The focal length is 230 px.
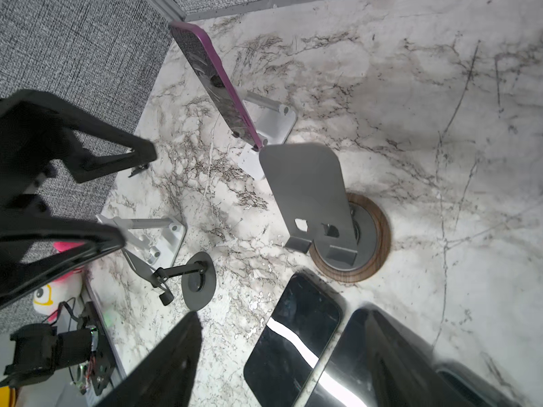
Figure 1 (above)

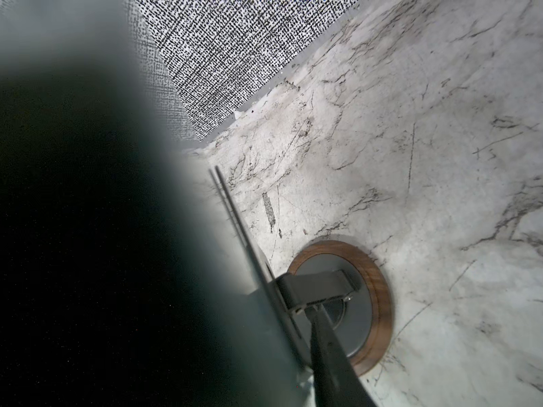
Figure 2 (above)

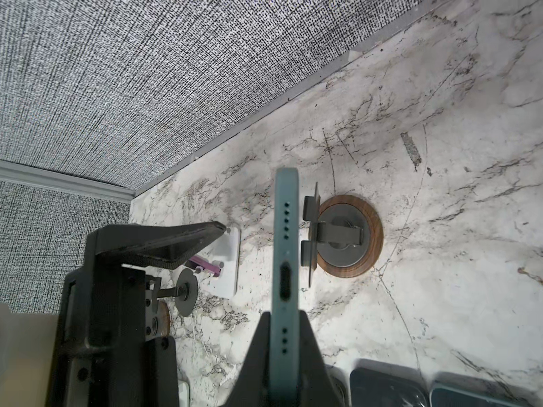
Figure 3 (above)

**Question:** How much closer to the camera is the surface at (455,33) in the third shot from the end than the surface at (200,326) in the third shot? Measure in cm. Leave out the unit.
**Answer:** 20.0

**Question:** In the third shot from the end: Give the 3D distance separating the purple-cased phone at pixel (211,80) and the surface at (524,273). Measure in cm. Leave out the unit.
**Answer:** 32.7

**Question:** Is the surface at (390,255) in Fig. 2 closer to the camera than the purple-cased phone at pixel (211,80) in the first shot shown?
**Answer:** Yes.

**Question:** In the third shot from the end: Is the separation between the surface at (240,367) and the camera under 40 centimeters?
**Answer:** Yes.

